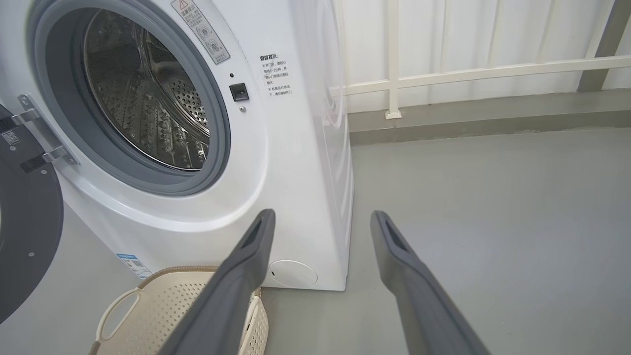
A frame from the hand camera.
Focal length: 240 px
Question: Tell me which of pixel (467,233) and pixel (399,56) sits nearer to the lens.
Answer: Pixel (467,233)

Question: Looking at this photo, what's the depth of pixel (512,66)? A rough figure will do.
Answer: Approximately 34 inches

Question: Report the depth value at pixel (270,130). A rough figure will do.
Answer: Approximately 12 inches

